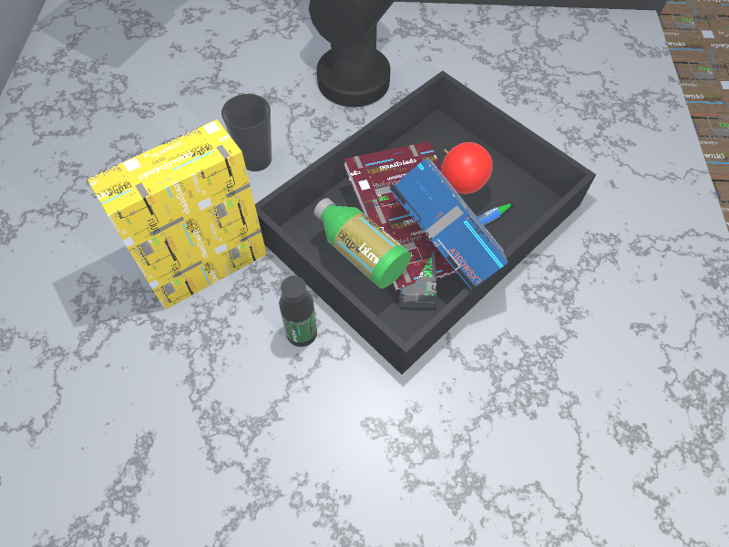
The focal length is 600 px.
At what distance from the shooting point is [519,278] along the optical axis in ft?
2.84

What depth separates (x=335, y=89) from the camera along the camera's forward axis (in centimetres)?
100.7

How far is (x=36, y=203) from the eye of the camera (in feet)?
3.02

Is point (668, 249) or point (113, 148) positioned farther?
point (113, 148)

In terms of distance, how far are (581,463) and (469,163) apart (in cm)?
41.4

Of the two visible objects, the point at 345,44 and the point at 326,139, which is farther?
the point at 326,139

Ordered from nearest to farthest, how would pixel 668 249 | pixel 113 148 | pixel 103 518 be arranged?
pixel 103 518 → pixel 668 249 → pixel 113 148

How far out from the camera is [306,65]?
1.08m

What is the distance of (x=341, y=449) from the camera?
0.74 metres

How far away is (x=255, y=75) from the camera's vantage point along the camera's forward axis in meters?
1.07

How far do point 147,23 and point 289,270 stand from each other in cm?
62.2

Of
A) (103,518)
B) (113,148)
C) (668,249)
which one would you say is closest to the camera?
(103,518)

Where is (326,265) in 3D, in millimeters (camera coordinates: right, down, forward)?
(-55, -11, 868)

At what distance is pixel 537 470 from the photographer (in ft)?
2.39

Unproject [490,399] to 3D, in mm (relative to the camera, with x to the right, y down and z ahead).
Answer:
(163, 163, 773)

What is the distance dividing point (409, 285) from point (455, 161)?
18.6 cm

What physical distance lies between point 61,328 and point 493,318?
0.59 m

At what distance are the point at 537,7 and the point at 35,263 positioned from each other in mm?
1009

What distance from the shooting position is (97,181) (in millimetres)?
661

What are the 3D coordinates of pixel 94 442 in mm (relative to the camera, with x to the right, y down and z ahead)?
(-334, 209, 739)

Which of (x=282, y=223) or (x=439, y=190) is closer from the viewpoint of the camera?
(x=439, y=190)

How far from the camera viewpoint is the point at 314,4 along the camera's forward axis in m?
0.90

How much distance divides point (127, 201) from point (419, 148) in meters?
0.44
